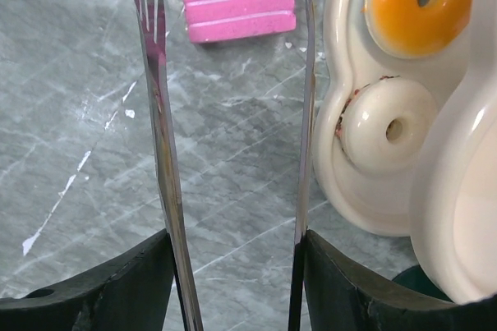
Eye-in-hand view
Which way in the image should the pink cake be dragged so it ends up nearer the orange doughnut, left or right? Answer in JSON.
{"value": "right"}

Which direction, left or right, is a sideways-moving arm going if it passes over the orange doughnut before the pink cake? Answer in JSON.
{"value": "left"}

